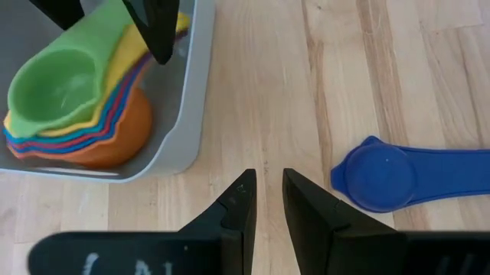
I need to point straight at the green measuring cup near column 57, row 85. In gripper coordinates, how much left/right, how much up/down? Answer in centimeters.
14.2 left, then 3.3 up
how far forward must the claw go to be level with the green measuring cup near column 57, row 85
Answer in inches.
3.0
